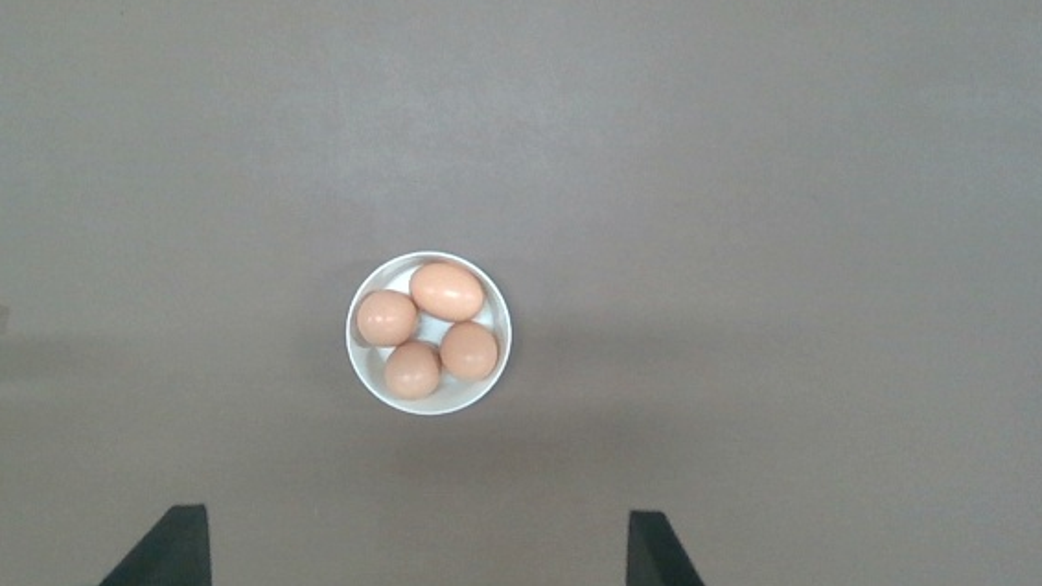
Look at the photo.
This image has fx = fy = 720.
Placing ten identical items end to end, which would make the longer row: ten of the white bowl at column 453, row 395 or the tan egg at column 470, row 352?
the white bowl
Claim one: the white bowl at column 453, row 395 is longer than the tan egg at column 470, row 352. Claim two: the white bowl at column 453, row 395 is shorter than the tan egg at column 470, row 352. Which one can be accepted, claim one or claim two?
claim one
